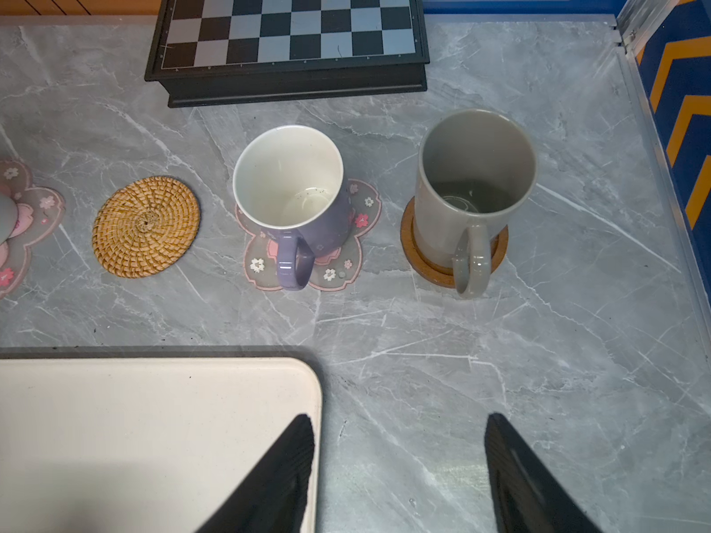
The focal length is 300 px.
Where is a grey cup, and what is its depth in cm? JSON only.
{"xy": [475, 156], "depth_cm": 24.8}
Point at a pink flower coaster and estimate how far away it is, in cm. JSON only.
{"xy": [336, 271], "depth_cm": 30.2}
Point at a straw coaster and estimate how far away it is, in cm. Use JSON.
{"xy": [146, 223], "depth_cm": 31.5}
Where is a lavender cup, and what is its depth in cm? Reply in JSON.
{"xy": [289, 184], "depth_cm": 29.6}
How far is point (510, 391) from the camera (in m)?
0.271
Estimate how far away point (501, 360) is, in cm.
27.9
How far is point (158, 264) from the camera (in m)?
0.301
